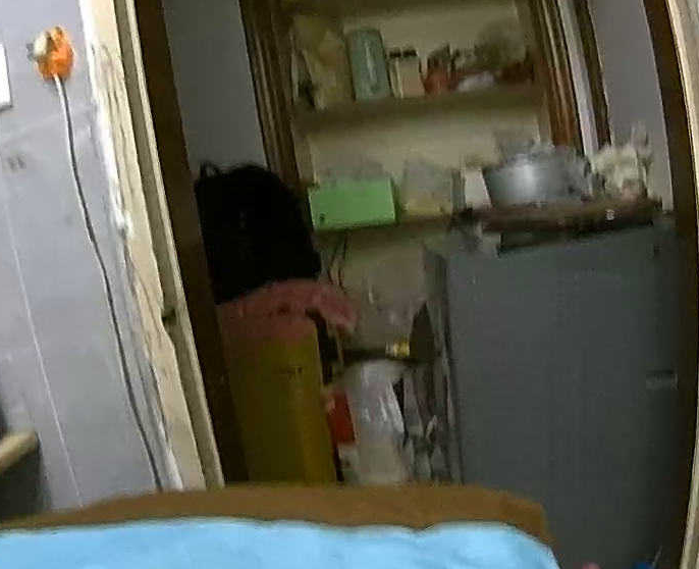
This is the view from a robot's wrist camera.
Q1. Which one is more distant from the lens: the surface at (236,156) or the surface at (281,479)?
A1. The surface at (236,156).

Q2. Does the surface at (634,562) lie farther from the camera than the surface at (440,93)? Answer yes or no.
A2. No.

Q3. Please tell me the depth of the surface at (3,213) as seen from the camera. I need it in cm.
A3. 76 cm.

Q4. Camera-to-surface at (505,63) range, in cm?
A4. 189 cm.

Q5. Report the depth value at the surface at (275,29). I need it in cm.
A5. 189 cm.

